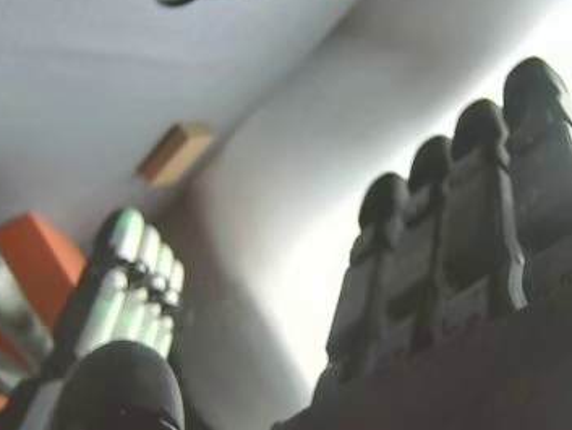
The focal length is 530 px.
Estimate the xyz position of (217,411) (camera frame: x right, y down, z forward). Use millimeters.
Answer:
(-78, 224, 611)

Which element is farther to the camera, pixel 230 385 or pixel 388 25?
pixel 230 385

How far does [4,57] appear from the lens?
27.3cm

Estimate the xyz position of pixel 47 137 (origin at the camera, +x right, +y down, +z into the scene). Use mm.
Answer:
(-137, -44, 347)

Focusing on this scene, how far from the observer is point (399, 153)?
437mm

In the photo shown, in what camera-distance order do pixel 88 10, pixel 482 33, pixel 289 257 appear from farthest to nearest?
1. pixel 289 257
2. pixel 482 33
3. pixel 88 10

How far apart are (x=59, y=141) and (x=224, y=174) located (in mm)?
183

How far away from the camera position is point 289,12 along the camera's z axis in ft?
1.232

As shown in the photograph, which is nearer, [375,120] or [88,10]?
[88,10]

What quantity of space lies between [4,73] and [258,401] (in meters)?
0.415

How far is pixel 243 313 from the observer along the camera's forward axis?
22.09 inches

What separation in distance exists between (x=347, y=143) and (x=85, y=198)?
21.0cm

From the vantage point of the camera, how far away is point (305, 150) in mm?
476

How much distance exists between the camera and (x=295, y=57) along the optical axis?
0.442 metres

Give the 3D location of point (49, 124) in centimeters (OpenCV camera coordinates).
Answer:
(-13.2, -5.0, 33.6)

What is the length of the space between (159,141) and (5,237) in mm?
124

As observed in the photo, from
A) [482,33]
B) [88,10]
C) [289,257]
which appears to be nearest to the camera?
[88,10]

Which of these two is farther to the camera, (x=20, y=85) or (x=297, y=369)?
(x=297, y=369)

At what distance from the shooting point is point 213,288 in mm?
570

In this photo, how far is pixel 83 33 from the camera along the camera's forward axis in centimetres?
28.7

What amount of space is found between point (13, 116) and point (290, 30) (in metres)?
0.185

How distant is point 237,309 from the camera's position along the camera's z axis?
0.562 metres
